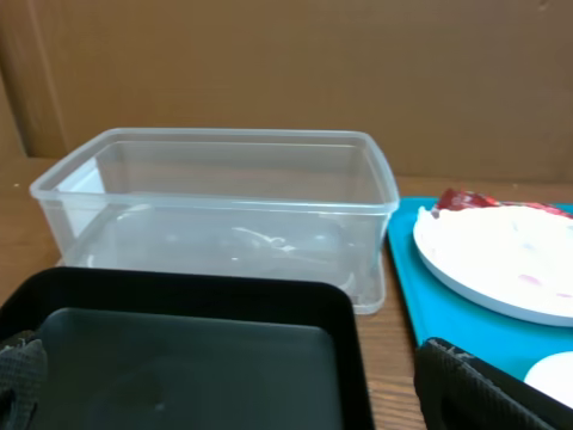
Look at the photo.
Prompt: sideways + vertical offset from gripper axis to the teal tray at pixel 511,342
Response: 220 millimeters to the right, 149 millimeters down

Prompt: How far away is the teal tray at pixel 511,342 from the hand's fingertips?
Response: around 309 millimeters

